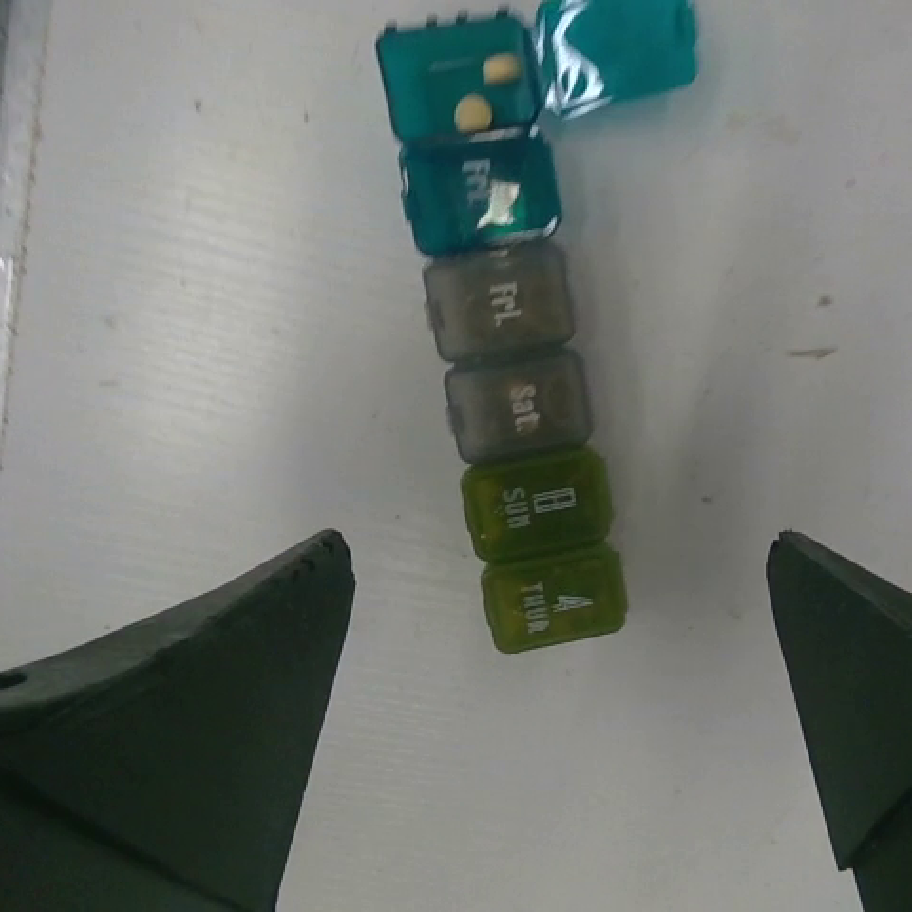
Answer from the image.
Q: What forward distance along the tool axis separates the fingertips from the small yellow pill near x=500, y=71?
A: 115 millimetres
Q: Should you shift left or right to be lined up with the small yellow pill near x=500, y=71?
A: left
